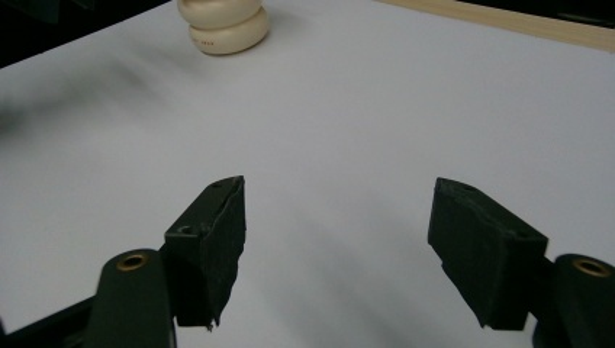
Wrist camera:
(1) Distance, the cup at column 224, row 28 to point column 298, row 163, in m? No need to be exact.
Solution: Straight line: 0.21 m.
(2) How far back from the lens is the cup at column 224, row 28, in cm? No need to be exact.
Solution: I'd estimate 36 cm.
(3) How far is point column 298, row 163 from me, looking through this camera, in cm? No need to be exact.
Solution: Estimated at 25 cm.
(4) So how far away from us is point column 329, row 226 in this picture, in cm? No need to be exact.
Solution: It's roughly 21 cm from the lens.
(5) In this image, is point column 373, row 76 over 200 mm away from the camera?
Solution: Yes.
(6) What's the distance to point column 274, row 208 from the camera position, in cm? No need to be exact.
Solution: Depth: 23 cm.
